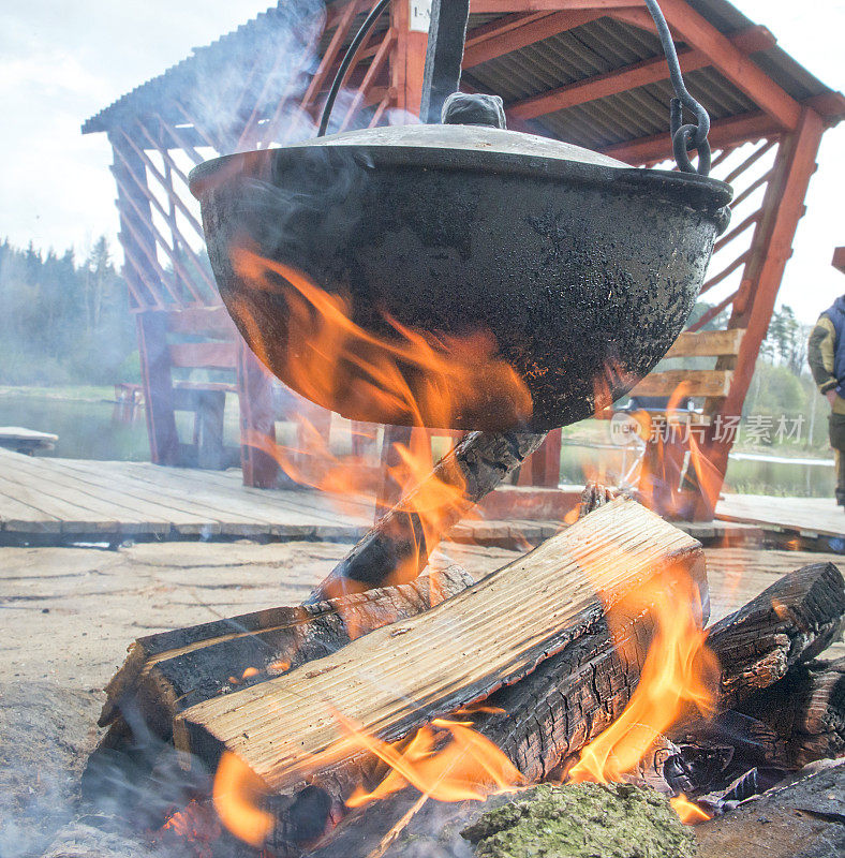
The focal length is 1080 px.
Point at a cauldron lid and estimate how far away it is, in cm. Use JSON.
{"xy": [464, 144], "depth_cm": 70.8}
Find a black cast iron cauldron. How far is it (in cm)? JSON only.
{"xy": [470, 253], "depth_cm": 68.0}
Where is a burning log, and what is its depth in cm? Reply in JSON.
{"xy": [446, 653], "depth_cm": 81.6}
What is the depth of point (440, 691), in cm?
76.9
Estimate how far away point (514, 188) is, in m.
0.671
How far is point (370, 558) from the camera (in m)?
1.051
